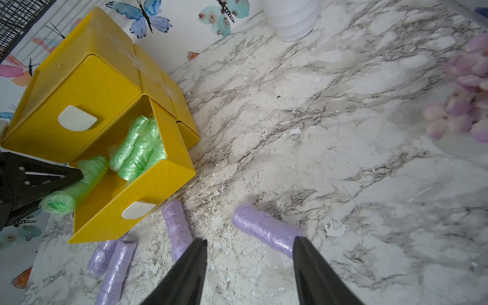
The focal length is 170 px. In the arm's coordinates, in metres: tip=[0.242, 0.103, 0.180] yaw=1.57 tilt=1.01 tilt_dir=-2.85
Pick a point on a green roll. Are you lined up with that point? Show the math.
Green roll: pixel (76, 184)
Going straight down, the gripper lands at: (298, 248)
Gap right in the image ≈ -0.281 m
Gap up in the image ≈ 0.074 m
Image right, in the arm's axes = (cos(yaw), sin(yaw)) = (cos(1.57), sin(1.57)) = (0.001, 1.000)
Image up, in the arm's axes = (-sin(yaw), cos(yaw)) = (-1.000, 0.001)
Move = gap right × image right + gap up × image up = -0.281 × (0.001, 1.000) + 0.074 × (-1.000, 0.001) = (-0.074, -0.281) m
Goal = tip + move = (0.242, 0.103) + (-0.074, -0.281) = (0.168, -0.178) m
Length of the move = √((-0.074)² + (-0.281)²) = 0.291 m
Lined up (within 0.02 m)? 0.291 ≥ 0.02, so no
